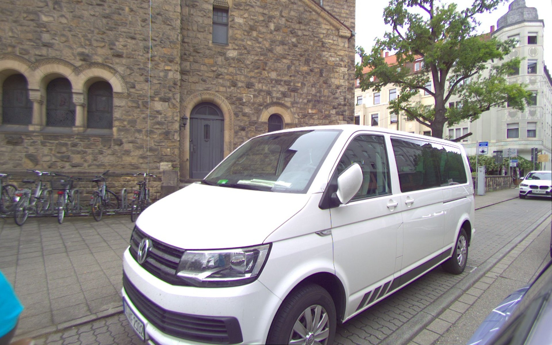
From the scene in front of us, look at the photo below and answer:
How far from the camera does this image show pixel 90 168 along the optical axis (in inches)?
325

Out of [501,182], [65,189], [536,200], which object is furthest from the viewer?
[501,182]

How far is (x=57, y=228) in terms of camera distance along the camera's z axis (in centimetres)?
615

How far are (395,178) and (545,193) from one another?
1852 cm

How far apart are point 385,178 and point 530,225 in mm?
7864

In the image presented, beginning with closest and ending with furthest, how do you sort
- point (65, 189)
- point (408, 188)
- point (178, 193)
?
point (178, 193) < point (408, 188) < point (65, 189)

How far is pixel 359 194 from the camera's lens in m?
3.03

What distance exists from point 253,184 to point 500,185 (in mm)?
26855

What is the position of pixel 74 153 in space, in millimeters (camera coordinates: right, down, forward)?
(-5621, -439, 8118)

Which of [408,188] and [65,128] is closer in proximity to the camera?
[408,188]

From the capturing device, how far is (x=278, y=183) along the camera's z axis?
225cm

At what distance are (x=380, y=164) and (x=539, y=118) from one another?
141 feet

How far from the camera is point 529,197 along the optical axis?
54.4ft

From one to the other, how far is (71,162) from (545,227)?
13192 millimetres

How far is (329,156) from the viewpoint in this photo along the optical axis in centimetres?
224

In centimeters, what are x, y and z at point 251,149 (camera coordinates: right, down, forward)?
(-26, -23, 350)

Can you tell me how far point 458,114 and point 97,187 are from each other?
88.3 ft

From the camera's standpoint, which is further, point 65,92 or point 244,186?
point 65,92

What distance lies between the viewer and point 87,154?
8.21 meters

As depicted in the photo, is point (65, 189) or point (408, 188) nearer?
point (408, 188)

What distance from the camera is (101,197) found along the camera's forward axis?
7133 millimetres

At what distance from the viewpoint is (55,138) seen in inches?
314

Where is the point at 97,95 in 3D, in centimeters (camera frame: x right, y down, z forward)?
(-531, -216, 865)
